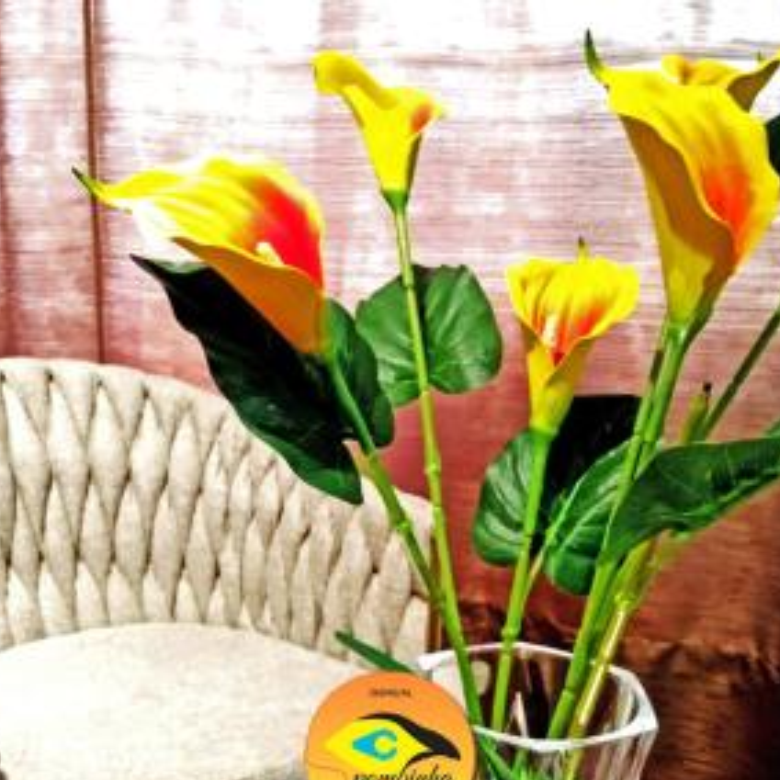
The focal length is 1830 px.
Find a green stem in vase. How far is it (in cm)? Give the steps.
Location: (434, 458)
Edge pixels: (395, 194), (472, 723)
Size in pixels = sqrt((472 - 395)**2 + (723 - 194)**2) = 535 px
Physical size ~ 36.7 cm
Depth = focal length * physical size / size in pixels = 1830 * 36.7 / 535 = 125.5 cm
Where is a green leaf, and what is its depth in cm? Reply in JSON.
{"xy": [737, 469], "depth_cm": 105.6}
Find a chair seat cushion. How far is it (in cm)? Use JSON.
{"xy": [141, 740], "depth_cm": 182.5}
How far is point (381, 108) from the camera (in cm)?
120.7
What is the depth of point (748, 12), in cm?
197.3
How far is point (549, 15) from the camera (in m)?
2.06
